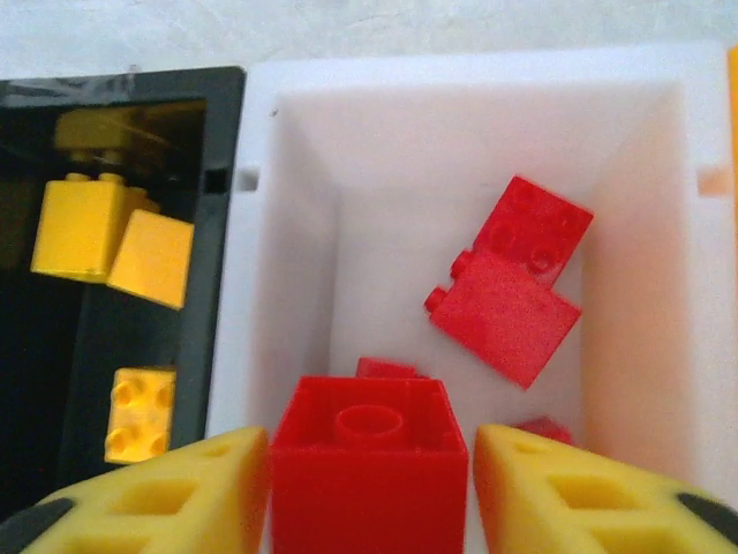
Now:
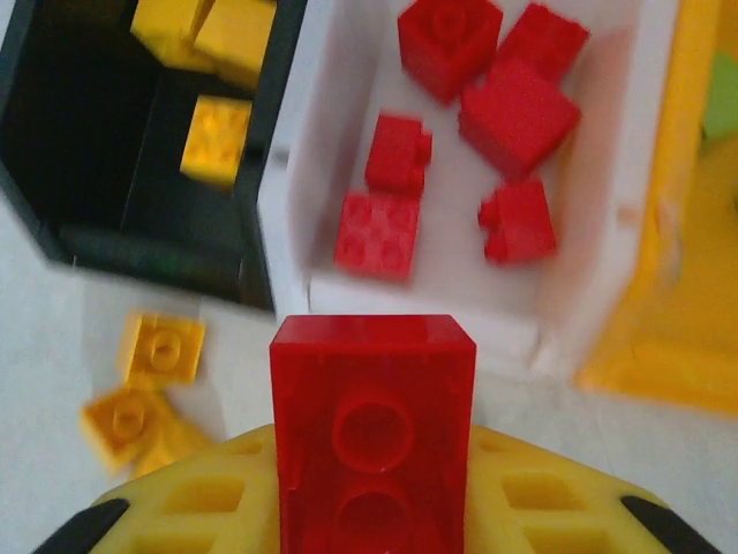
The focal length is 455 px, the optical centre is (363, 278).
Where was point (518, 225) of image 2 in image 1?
hidden
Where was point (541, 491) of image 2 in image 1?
on the gripper
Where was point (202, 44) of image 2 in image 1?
[116, 286]
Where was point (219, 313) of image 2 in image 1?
out of view
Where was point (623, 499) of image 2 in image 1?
on the gripper
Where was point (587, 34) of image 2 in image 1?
[590, 217]
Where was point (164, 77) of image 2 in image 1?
[89, 298]
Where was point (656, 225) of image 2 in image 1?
out of view
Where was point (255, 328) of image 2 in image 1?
out of view
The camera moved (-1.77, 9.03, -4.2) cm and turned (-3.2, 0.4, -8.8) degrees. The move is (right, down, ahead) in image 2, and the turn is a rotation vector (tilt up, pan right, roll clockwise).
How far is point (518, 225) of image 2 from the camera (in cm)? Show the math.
Match in image 1: hidden, so can't triangulate
Depth by eye ≈ 18.3 cm
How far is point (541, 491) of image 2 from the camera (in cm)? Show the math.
Match in image 1: it moves with the camera, so can't triangulate
Depth by eye ≈ 6.7 cm
